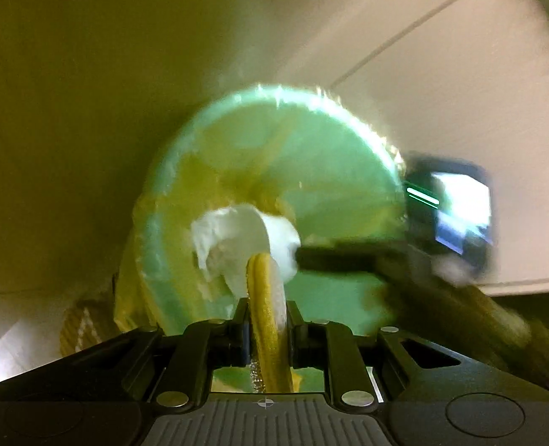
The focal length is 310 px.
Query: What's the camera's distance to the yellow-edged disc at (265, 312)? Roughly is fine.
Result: Around 11 centimetres.
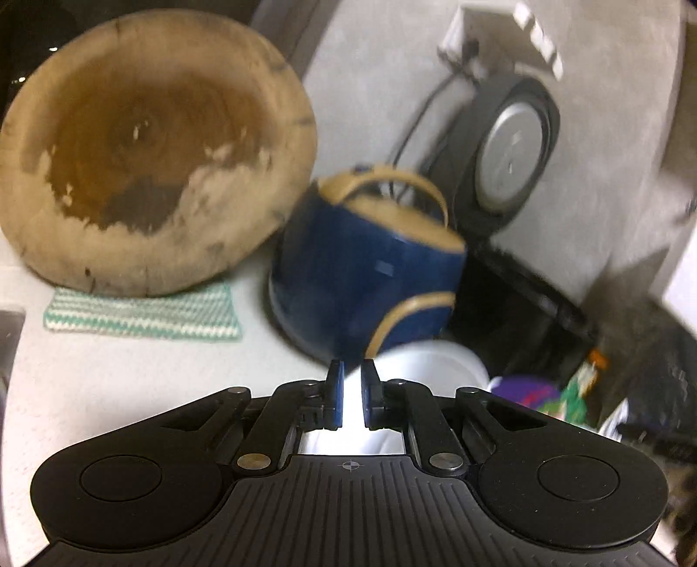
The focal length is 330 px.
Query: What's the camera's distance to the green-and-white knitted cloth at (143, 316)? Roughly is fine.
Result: Around 29 centimetres.
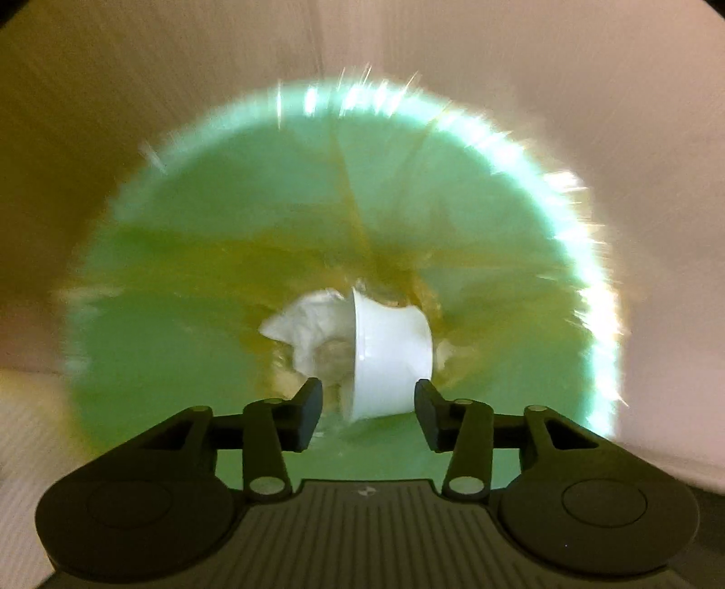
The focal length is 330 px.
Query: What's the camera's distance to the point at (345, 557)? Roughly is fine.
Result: Around 4 centimetres.
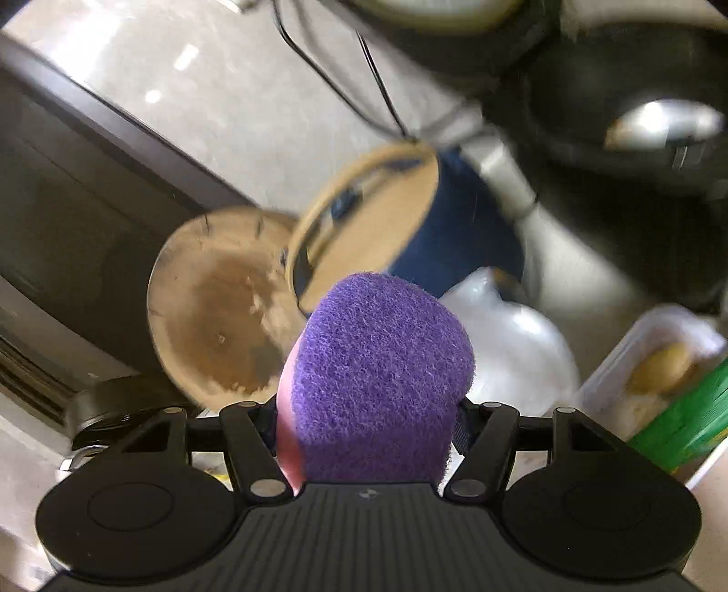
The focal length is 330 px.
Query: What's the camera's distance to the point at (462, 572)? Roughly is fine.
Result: Around 4 centimetres.
